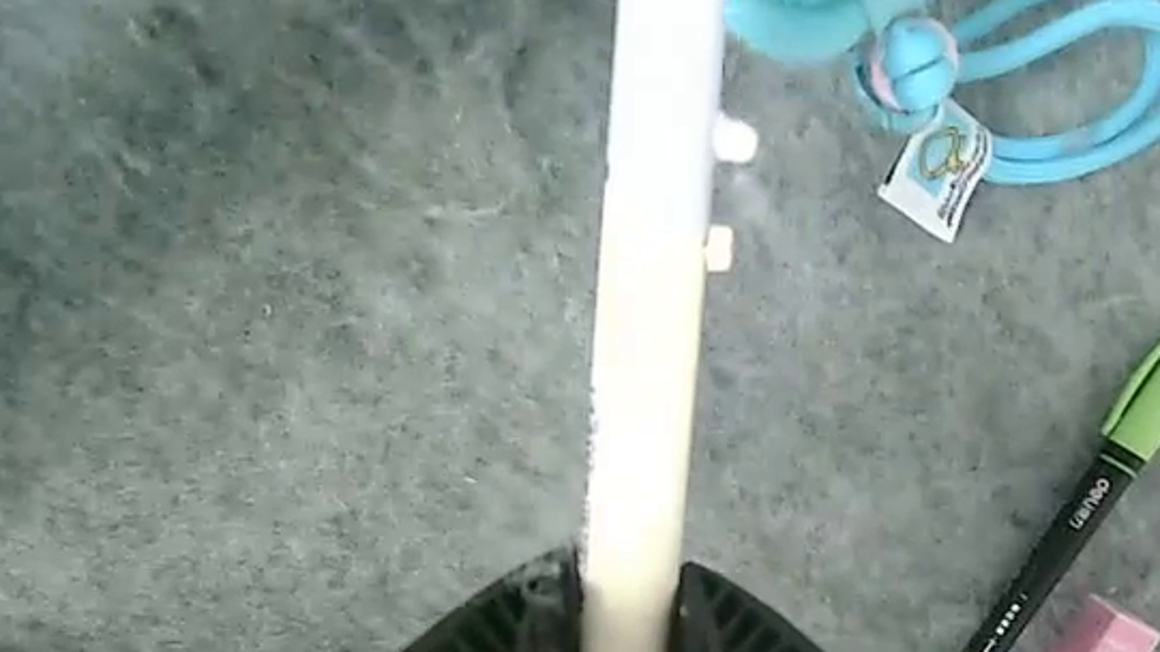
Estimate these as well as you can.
Input: Which border of the frame, left or right, lies furthest from the small tag at (935, 176)?
Output: left
Input: Which side of centre would the small tag at (935, 176) appear on in a copy of this photo wrongly mirrored left-to-right once, left or right?
Output: left
